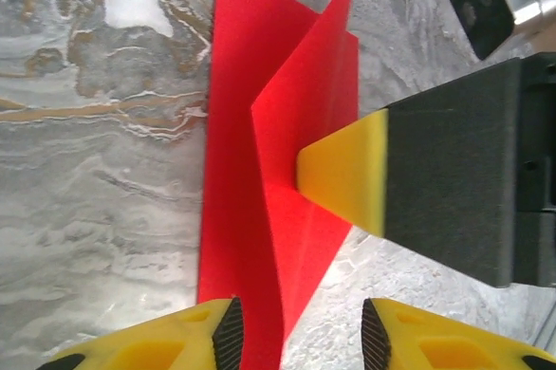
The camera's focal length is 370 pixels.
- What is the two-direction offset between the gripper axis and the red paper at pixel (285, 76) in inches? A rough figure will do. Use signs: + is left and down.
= [0, -2]
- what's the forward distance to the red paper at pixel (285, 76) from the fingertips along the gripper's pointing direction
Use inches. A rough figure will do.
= 3
